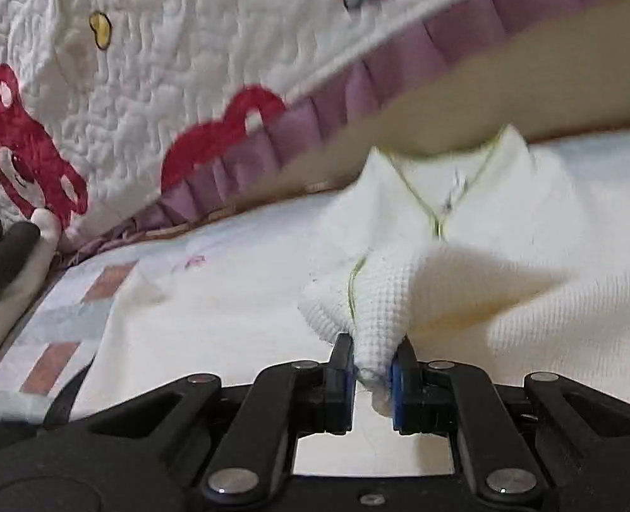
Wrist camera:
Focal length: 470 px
Input: What's the spatial distance between point 357,230 and point 508,117? In mm, please.
Output: ~169 mm
Input: What's the spatial distance between point 457,215 and point 468,61? In mm, please.
Output: ~134 mm
Input: What's the spatial distance between point 459,95 and point 57,194? In mm, please.
Output: ~550 mm
Input: What's the depth to point 459,95? In mm, please.
Output: ~372 mm
